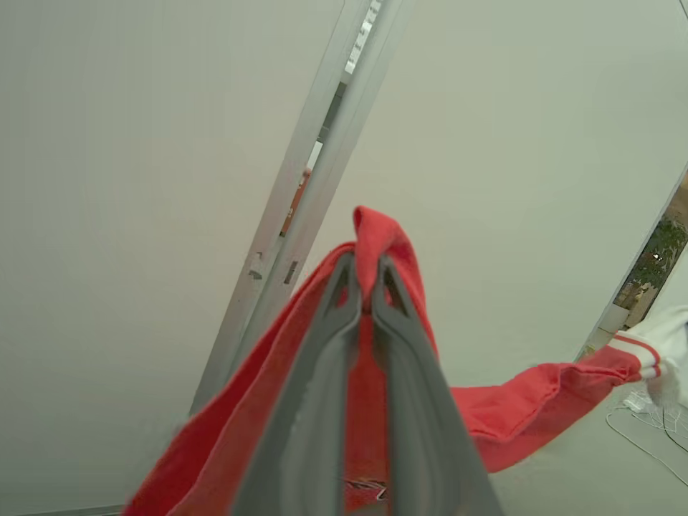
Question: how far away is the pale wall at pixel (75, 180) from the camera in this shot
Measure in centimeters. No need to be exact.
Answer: 34 centimeters

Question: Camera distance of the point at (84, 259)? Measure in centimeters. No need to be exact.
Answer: 37 centimeters

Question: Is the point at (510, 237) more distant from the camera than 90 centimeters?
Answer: nope

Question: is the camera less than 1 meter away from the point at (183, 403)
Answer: yep

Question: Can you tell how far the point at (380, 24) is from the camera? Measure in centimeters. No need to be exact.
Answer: 42 centimeters

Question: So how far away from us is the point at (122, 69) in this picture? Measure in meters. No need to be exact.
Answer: 0.32 meters

